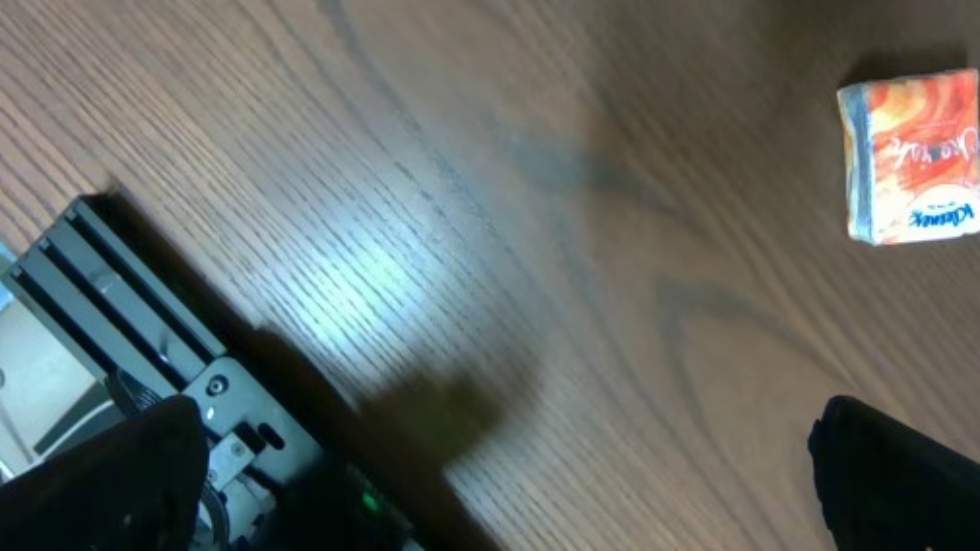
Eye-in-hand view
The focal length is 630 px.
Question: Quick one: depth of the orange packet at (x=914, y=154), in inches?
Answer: 10.6 in.

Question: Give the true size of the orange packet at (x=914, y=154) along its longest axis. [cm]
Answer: 7.2 cm.

